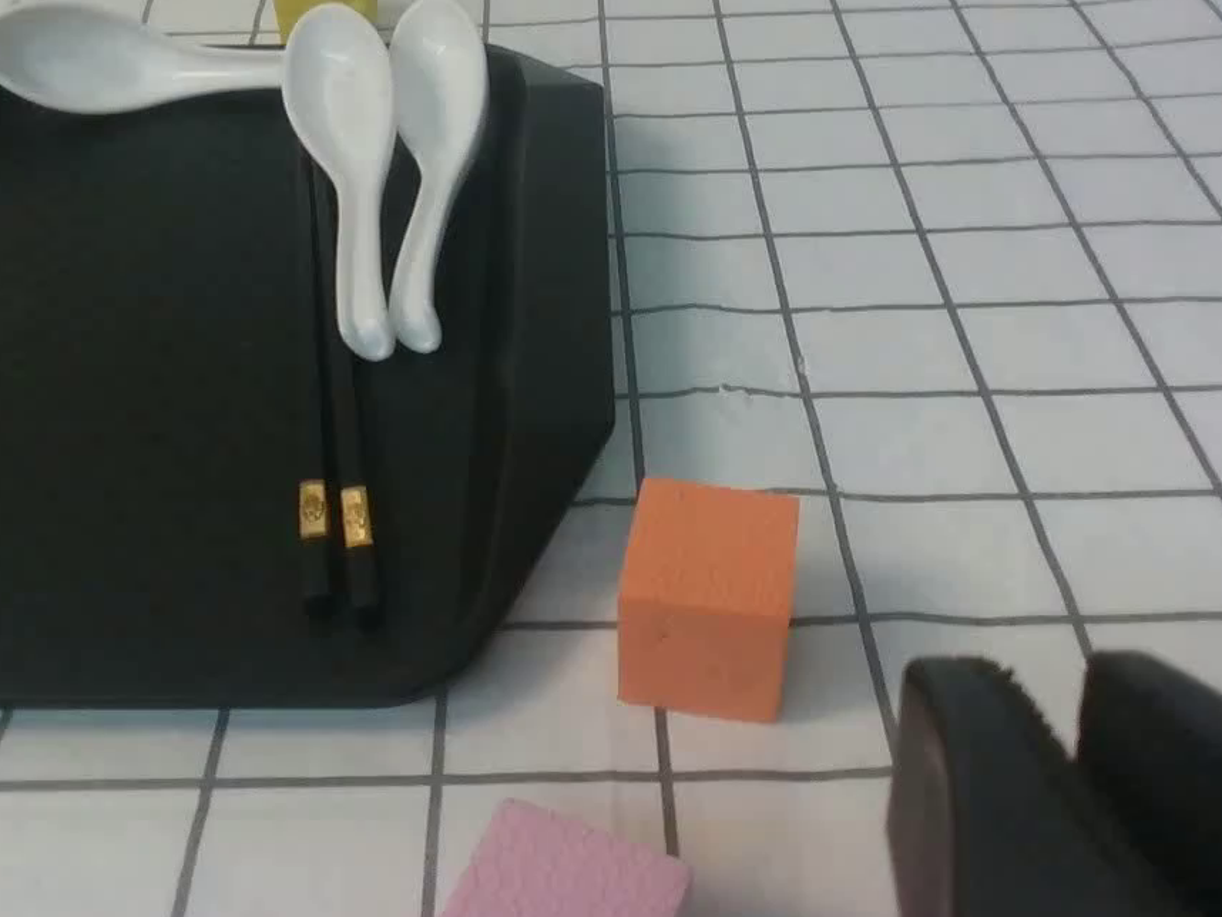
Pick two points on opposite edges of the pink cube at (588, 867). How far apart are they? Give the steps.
True span ≈ 3.8 cm
Edges: (466, 867), (690, 867)
Apparent span = 690 − 466 = 224 px
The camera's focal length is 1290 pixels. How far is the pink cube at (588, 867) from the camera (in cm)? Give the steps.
Depth = focal length × true span / apparent span = 1290 × 3.8 / 224 = 21.9 cm
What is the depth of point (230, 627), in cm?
30.5
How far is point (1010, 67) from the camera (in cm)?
49.6
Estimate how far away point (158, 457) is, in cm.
34.9
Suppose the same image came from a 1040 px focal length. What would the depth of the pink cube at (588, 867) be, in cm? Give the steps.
Depth = focal length × true span / apparent span = 1040 × 3.8 / 224 = 17.6 cm
